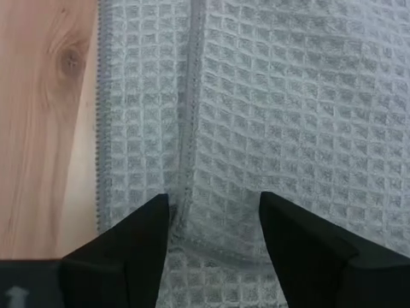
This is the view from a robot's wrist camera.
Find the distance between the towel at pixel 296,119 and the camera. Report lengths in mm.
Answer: The towel at pixel 296,119 sits about 120 millimetres away.
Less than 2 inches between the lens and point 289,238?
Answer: No.
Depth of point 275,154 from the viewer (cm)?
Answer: That's 11.7 centimetres.
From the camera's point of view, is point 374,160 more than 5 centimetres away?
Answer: Yes.
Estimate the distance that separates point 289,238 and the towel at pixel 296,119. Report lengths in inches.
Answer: I get 2.2 inches.
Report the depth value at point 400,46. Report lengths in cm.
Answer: 12.7 centimetres.
